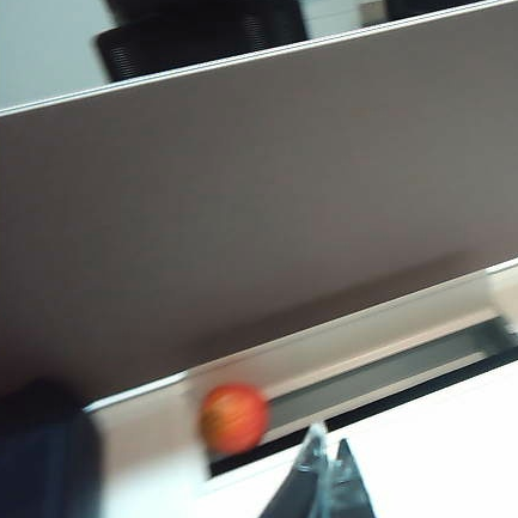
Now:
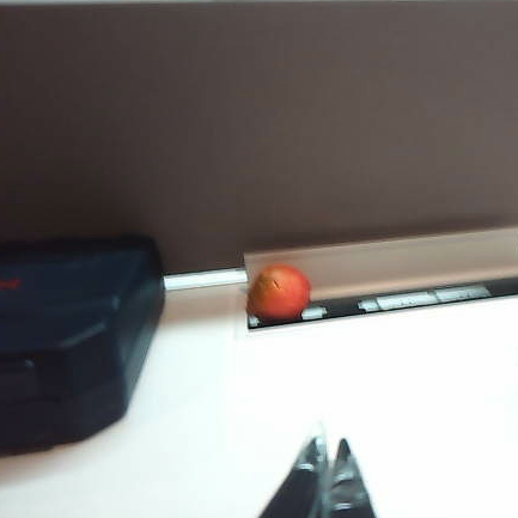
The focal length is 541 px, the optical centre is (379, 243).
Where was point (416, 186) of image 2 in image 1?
[369, 248]
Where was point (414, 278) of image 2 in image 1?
[379, 343]
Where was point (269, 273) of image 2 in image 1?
[219, 403]
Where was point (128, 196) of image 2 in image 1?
[24, 344]
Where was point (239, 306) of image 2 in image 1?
[190, 432]
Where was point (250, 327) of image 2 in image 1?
[210, 470]
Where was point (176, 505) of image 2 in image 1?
out of view
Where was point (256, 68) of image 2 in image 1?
[145, 177]
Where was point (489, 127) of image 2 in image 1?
[445, 171]
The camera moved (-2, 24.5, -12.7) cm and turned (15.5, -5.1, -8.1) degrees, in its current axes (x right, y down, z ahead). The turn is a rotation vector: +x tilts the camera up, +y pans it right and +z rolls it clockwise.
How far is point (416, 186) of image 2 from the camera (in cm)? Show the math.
Same point in image 1: (369, 248)
Lens distortion: small
Corrected for the turn = (369, 248) rotated by (-15.5, 5.1, 8.1) degrees = (407, 400)
Disparity in y = 400 - 186 = 214 px
Pixels from centre = 400 - 243 = 157 px
Depth = (focal length · move down - pixels from centre · move ahead) / disparity = (541 · 24.5 - 157 · (-12.7)) / 214 = (13254.5 - (-1993.9)) / 214 = 15248.4 / 214 = 71.3 cm
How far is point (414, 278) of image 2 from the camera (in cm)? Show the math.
Same point in image 1: (379, 343)
Lens distortion: small
Corrected for the turn = (379, 343) rotated by (-15.5, 5.1, 8.1) degrees = (403, 509)
Disparity in y = 509 - 278 = 231 px
Pixels from centre = 509 - 243 = 266 px
Depth = (focal length · move down - pixels from centre · move ahead) / disparity = (541 · 24.5 - 266 · (-12.7)) / 231 = (13254.5 - (-3378.2)) / 231 = 16632.7 / 231 = 72.0 cm
